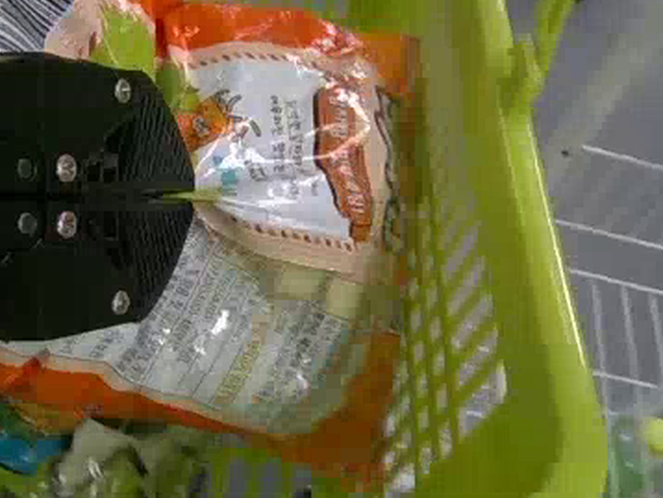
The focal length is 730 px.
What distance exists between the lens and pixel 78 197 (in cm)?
14.5

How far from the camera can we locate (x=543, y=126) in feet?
5.454

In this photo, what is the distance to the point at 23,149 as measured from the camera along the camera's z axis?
130mm

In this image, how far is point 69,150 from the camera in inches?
5.54

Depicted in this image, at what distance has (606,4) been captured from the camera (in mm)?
1972

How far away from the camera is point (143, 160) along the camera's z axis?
16.5 cm

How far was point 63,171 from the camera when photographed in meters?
0.140

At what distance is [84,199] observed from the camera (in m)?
0.146
